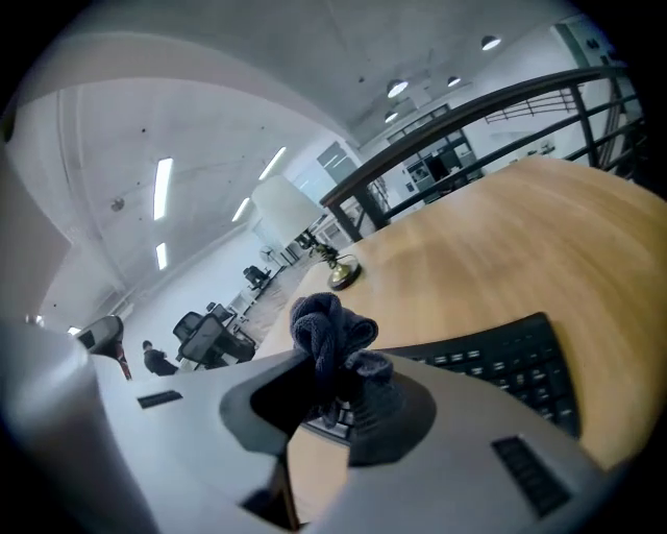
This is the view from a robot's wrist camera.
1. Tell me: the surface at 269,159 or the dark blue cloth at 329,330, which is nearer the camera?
The dark blue cloth at 329,330 is in front.
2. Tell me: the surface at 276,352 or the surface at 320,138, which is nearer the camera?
The surface at 276,352 is in front.
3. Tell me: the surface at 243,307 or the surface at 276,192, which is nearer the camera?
The surface at 276,192 is in front.
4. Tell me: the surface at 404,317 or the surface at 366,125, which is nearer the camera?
The surface at 404,317 is in front.
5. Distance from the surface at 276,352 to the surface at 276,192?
0.46 metres
